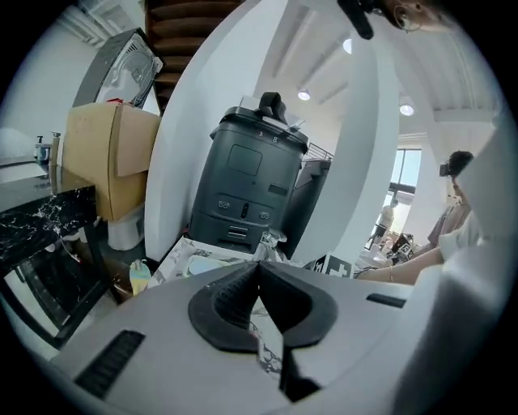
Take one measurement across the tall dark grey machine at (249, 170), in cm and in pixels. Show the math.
Real size ~ 50.9 cm
Endpoints: (207, 159), (295, 182)
Apparent size = sqrt((295 - 207)**2 + (182 - 159)**2) = 91 px
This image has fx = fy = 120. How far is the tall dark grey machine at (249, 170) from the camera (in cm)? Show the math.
Depth = focal length * real size / apparent size = 120 * 50.9 / 91 = 67.1 cm
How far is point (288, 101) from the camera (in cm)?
413.2
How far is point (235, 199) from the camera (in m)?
0.621
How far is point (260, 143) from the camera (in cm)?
57.2
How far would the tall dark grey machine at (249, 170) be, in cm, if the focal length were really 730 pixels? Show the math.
Depth = focal length * real size / apparent size = 730 * 50.9 / 91 = 408.3 cm
